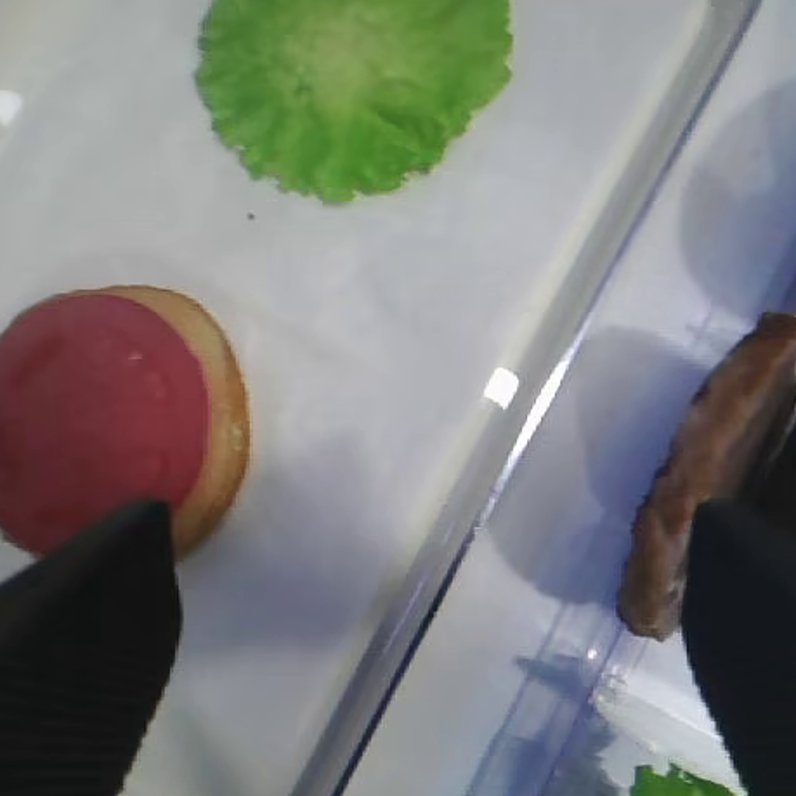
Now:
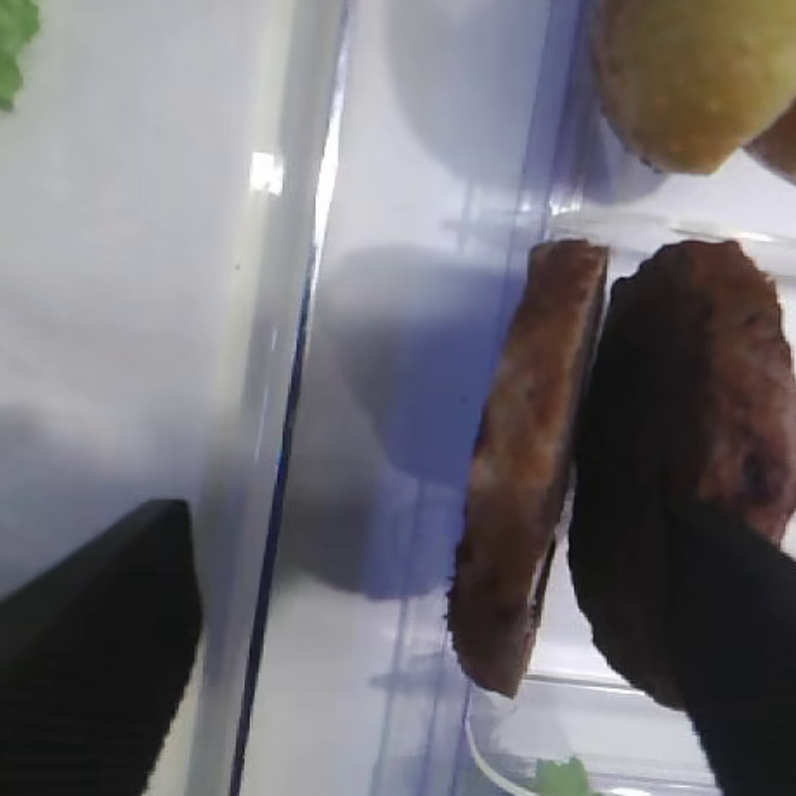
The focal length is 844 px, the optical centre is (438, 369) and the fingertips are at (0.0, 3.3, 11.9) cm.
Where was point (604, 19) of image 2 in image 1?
out of view
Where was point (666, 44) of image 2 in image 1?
out of view
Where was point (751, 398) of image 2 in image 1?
out of view
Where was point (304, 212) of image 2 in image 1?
[593, 277]
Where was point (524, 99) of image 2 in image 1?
[771, 261]
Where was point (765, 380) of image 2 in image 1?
out of view
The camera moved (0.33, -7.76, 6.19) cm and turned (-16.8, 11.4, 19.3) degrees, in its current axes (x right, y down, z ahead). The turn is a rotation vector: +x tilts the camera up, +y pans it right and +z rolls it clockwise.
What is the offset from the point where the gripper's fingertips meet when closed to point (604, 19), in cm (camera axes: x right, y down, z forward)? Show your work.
In image 1: out of view, so can't triangulate
Estimated depth ≈ 16.3 cm
Right of the camera = (x - centre x) × depth / focal length = (604 - 438) × 16.3 / 844 = 3.2 cm
Down from the camera = (y - centre y) × depth / focal length = (19 - 369) × 16.3 / 844 = -6.8 cm
Offset = (right, down, depth) - fingertips = (3.2, -6.8, 16.3) - (0.0, 3.3, 11.9) = (3.2, -10.1, 4.4) cm
Between the fingers? no
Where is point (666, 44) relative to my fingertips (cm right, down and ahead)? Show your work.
In image 1: out of view, so can't triangulate
Estimated depth ≈ 14.4 cm
Right of the camera = (x - centre x) × depth / focal length = (666 - 438) × 14.4 / 844 = 3.9 cm
Down from the camera = (y - centre y) × depth / focal length = (44 - 369) × 14.4 / 844 = -5.5 cm
Offset = (right, down, depth) - fingertips = (3.9, -5.5, 14.4) - (0.0, 3.3, 11.9) = (3.9, -8.8, 2.5) cm
Between the fingers? no
